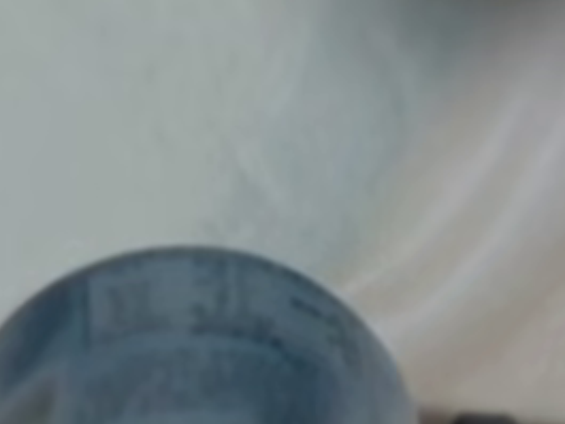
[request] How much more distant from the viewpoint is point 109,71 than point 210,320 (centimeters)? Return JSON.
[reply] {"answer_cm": 15.0}
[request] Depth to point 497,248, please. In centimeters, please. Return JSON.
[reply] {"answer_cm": 27.7}
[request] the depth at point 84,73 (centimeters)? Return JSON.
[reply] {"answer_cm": 26.3}
